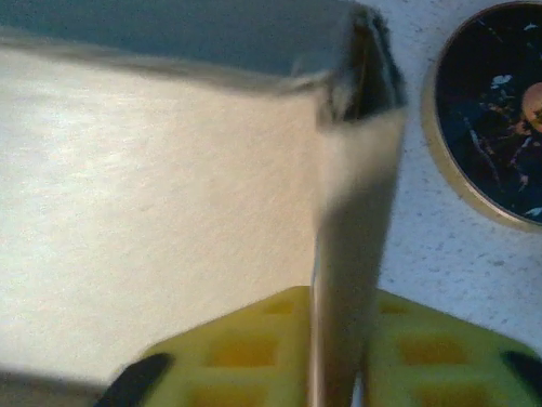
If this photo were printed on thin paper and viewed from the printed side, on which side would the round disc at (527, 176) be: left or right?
Right
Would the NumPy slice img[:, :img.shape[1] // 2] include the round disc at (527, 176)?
No
